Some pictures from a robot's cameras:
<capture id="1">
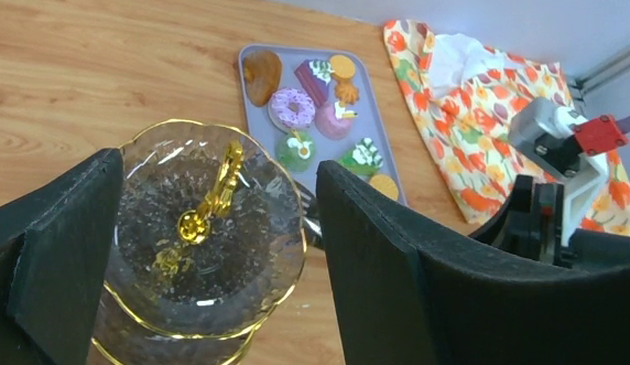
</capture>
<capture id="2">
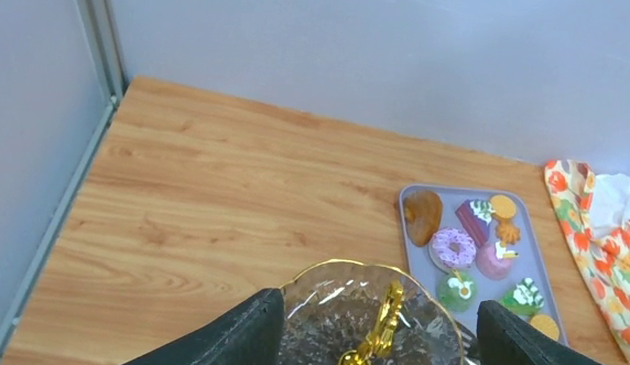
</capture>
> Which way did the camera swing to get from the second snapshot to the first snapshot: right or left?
right
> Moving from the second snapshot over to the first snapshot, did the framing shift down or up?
down
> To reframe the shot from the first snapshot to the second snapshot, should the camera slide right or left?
left
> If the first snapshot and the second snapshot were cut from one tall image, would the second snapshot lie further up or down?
up
